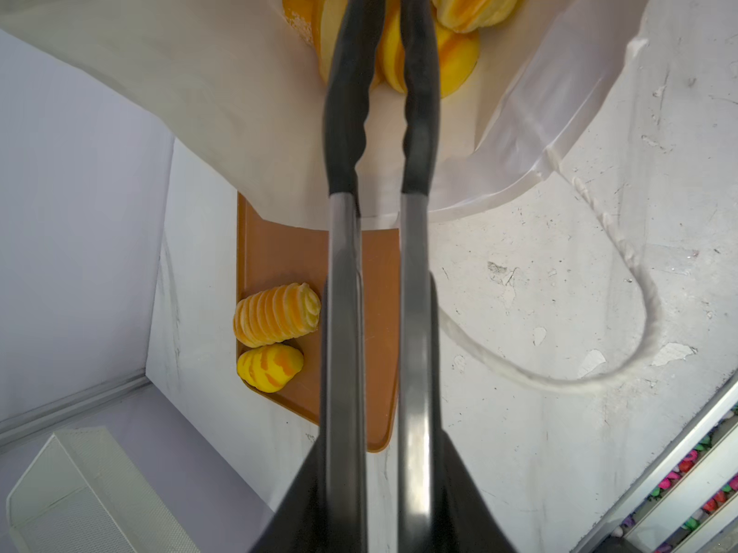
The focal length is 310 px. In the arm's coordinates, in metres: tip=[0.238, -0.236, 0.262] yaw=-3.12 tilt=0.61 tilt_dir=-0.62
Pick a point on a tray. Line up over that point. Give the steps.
Tray: at (275, 249)
Spot straight below the gripper: (501, 301)
Gap right in the picture ≈ -0.292 m
Gap up in the picture ≈ 0.042 m
Picture right, in the arm's axes = (cos(yaw), sin(yaw)) = (cos(-3.12), sin(-3.12)) = (-1.000, -0.022)
Picture up, in the arm's axes = (-sin(yaw), cos(yaw)) = (0.022, -1.000)
Move = gap right × picture right + gap up × picture up = -0.292 × (-1.000, -0.022) + 0.042 × (0.022, -1.000) = (0.293, -0.036) m
New position = tip + move = (0.238, -0.236) + (0.293, -0.036) = (0.531, -0.272) m
Length of the move = √(0.293² + (-0.036)²) = 0.295 m
Lined up before the move (within 0.02 m)? 0.295 ≥ 0.02, so no
